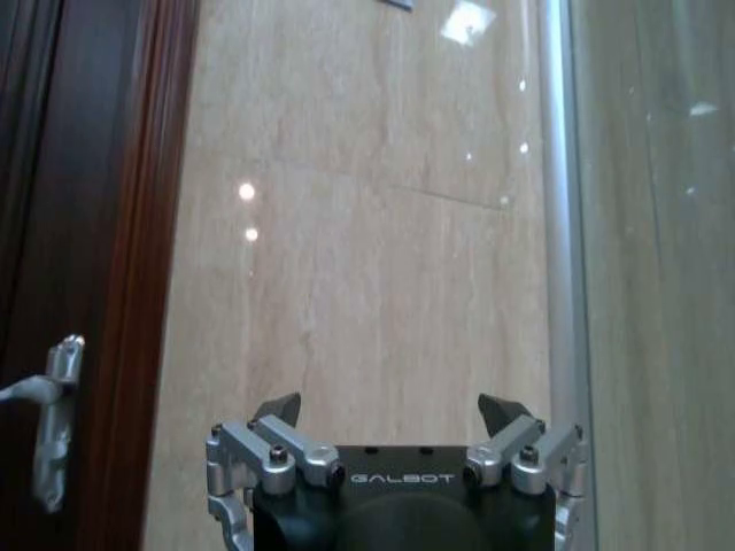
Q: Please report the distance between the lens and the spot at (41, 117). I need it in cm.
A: 45.6
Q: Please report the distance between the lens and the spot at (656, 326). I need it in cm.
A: 42.9
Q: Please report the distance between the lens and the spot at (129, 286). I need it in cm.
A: 36.3
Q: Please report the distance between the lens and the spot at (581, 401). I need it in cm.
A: 46.5
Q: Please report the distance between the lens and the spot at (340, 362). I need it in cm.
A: 41.5
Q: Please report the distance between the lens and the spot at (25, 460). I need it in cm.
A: 41.0
